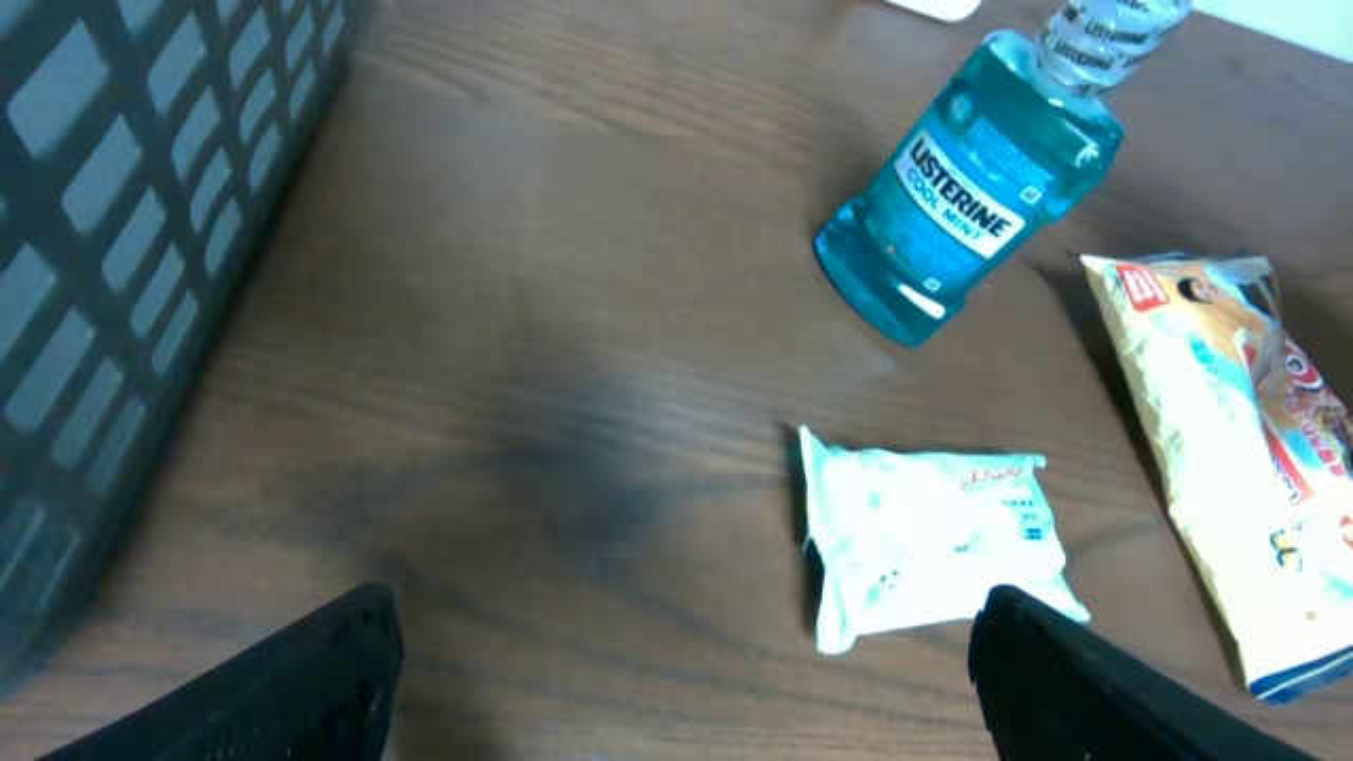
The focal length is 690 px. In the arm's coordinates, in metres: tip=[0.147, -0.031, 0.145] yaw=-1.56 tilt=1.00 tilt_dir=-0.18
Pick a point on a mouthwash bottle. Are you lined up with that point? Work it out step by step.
Mouthwash bottle: pixel (1007, 151)
Going straight down, the gripper lands at: (540, 705)
Offset right in the image ≈ 0.136 m
Offset up in the image ≈ 0.180 m
Image right, in the arm's axes = (cos(yaw), sin(yaw)) = (cos(-1.56), sin(-1.56)) = (0.011, -1.000)
Image up, in the arm's axes = (-sin(yaw), cos(yaw)) = (1.000, 0.011)
Move = offset right × image right + offset up × image up = 0.136 × (0.011, -1.000) + 0.180 × (1.000, 0.011) = (0.181, -0.134) m
Target = tip + move = (0.147, -0.031) + (0.181, -0.134) = (0.328, -0.165) m
Distance to move = √(0.181² + (-0.134)²) = 0.225 m
Lined up (within 0.02 m)? 0.225 ≥ 0.02, so no
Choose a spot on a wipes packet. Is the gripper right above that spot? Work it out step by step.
Wipes packet: pixel (933, 529)
Going straight down, the gripper lands at: (540, 705)
Offset right in the image ≈ 0.144 m
Offset up in the image ≈ 0.065 m
Image right, in the arm's axes = (cos(yaw), sin(yaw)) = (cos(-1.56), sin(-1.56)) = (0.011, -1.000)
Image up, in the arm's axes = (-sin(yaw), cos(yaw)) = (1.000, 0.011)
Move = offset right × image right + offset up × image up = 0.144 × (0.011, -1.000) + 0.065 × (1.000, 0.011) = (0.067, -0.143) m
Target = tip + move = (0.147, -0.031) + (0.067, -0.143) = (0.214, -0.174) m
Distance to move = √(0.067² + (-0.143)²) = 0.158 m
Lined up (within 0.02 m)? 0.158 ≥ 0.02, so no
